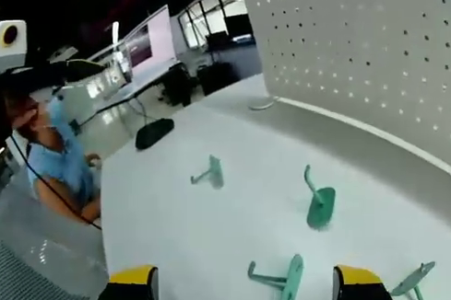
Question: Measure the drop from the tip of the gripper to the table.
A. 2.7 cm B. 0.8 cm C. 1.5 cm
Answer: A.

